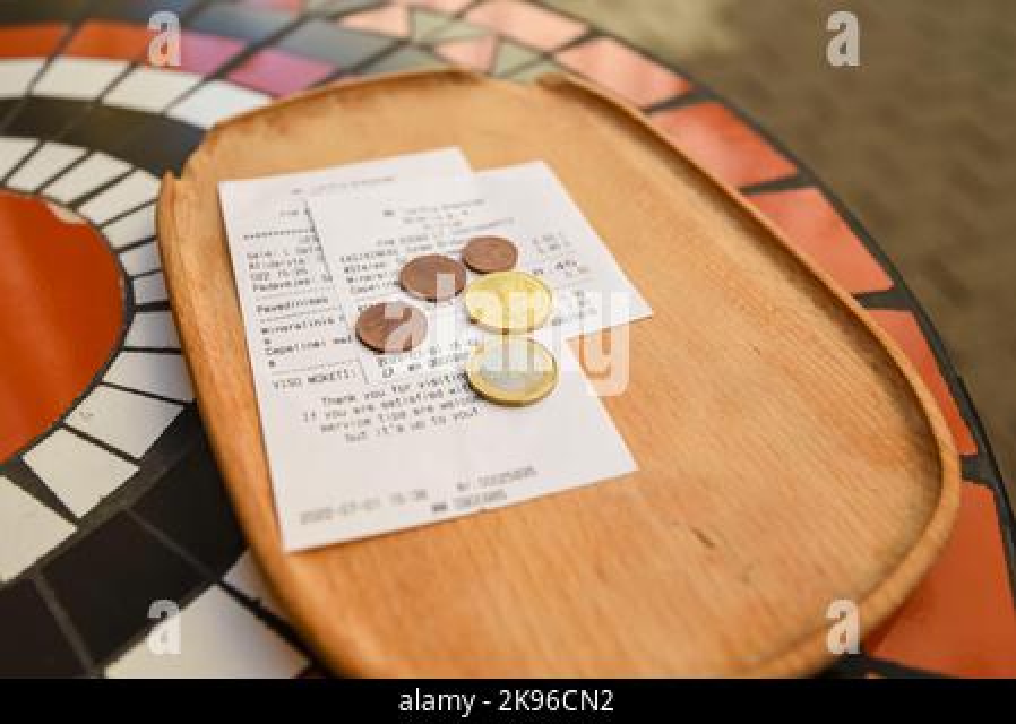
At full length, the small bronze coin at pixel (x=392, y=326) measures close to 1.9 centimetres.
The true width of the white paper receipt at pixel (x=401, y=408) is 9.5 centimetres.
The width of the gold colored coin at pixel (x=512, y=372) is 2.3 centimetres.
